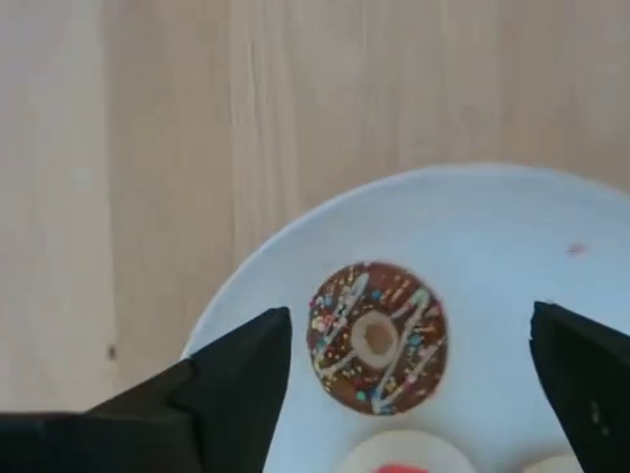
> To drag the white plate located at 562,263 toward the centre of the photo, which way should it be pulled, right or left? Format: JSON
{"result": "left"}
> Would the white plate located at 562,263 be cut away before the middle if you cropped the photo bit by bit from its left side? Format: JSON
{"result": "no"}
